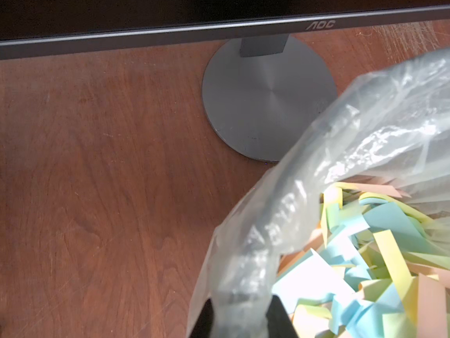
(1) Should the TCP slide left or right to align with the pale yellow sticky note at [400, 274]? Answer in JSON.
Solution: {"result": "right"}
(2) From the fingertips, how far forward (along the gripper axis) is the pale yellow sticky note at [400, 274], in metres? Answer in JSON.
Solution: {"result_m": 0.061}
